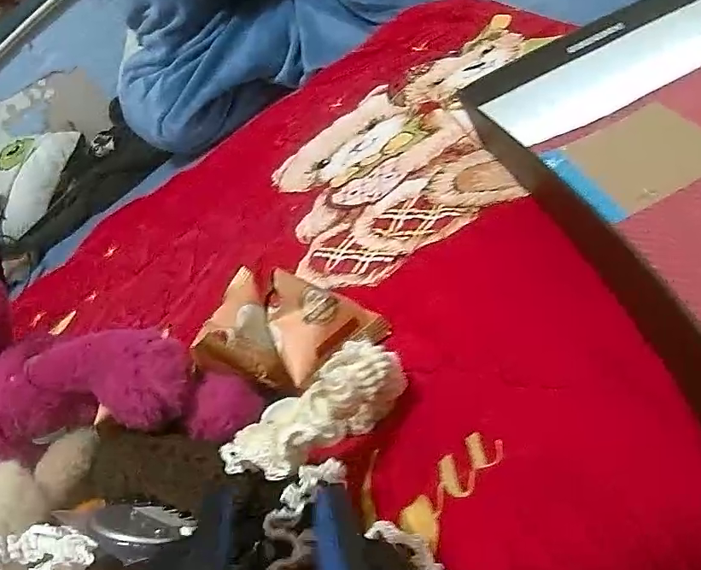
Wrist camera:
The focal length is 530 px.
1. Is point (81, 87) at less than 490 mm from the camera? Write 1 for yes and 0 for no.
0
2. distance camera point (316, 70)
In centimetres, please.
Roughly 72.7 cm from the viewpoint.
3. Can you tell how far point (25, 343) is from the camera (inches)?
The depth is 9.0 in.
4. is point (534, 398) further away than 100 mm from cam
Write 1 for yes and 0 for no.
1
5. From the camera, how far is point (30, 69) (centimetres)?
Maybe 110.2 cm.
